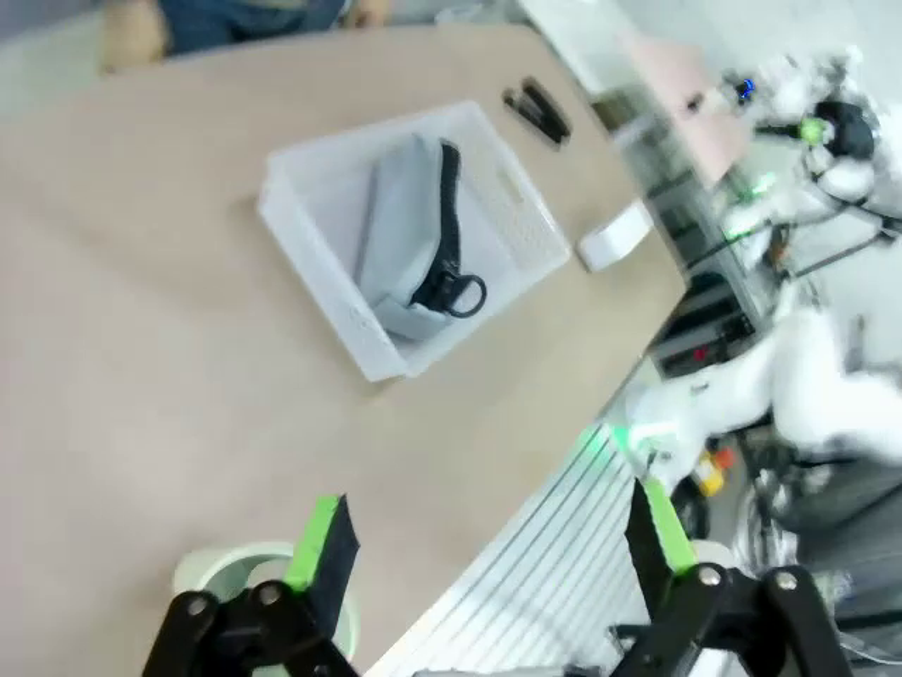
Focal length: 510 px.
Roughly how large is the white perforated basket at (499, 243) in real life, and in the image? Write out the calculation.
True span ≈ 21.4 cm
Edge pixels: (351, 130), (478, 326)
Apparent span = √((478 − 351)² + (326 − 130)²) = 234 px
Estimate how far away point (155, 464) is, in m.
0.329
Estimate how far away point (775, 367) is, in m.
0.692
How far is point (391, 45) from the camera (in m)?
0.596
